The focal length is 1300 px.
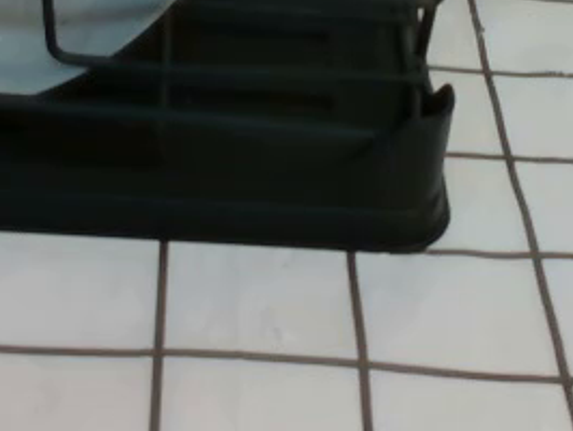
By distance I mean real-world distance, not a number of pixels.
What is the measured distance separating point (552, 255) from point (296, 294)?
0.251 ft

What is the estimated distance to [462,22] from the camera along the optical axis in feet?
1.45

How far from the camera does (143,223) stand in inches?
13.63

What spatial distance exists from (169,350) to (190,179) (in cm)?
4.9

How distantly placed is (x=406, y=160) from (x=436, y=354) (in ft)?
0.17

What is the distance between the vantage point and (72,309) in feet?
1.07

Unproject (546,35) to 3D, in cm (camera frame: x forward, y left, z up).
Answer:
(44.4, -8.8, 6.1)

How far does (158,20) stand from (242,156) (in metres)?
0.06

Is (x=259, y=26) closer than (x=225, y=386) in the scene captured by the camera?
No

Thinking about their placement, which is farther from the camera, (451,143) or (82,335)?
(451,143)

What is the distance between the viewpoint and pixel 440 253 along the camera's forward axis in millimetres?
360

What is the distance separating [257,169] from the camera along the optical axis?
350 mm

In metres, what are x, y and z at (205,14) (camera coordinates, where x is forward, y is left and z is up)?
(0.389, 0.024, 0.061)

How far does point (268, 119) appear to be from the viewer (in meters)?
0.34

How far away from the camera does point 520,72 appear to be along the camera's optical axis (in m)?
0.43

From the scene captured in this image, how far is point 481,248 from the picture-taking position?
36.4 cm

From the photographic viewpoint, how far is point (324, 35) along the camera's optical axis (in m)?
0.39

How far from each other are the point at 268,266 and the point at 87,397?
0.06 m

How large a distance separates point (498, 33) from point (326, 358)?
0.16m

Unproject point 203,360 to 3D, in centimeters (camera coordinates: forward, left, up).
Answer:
(32.2, 2.0, -3.6)

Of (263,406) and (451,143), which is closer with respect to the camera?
(263,406)
